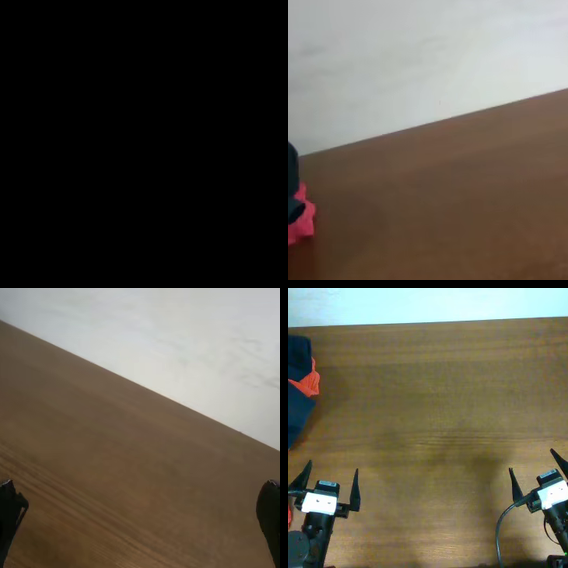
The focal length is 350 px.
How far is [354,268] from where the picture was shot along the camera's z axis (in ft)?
1.143

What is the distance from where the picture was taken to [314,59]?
0.563 meters

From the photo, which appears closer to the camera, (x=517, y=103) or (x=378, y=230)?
(x=378, y=230)

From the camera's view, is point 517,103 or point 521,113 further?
point 517,103

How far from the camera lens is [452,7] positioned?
576 millimetres

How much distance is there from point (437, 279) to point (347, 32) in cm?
40.6

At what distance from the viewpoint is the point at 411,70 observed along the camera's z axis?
1.980ft

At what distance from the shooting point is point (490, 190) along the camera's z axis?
42.7 centimetres

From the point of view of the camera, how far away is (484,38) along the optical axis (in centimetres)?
60.7

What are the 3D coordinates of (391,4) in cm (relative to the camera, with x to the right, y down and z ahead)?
(-5.8, -21.0, 55.5)

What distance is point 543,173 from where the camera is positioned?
0.441 metres

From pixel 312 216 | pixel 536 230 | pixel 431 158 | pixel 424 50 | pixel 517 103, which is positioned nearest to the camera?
pixel 536 230

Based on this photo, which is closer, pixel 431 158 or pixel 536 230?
pixel 536 230

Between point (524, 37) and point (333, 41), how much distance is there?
323 mm

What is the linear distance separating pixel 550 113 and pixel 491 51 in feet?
0.478

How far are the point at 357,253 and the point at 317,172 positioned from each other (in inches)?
8.60

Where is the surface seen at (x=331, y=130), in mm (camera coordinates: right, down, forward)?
(-170, -17, 615)

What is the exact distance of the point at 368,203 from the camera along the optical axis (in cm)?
44.8

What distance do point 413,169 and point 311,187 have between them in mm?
154

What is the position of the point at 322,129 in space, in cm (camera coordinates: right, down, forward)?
(-18.6, -1.9, 61.1)

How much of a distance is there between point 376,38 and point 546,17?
0.961 ft

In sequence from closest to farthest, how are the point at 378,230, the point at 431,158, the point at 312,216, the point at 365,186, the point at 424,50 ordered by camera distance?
1. the point at 378,230
2. the point at 312,216
3. the point at 365,186
4. the point at 431,158
5. the point at 424,50

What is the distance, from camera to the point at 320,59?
0.565 m
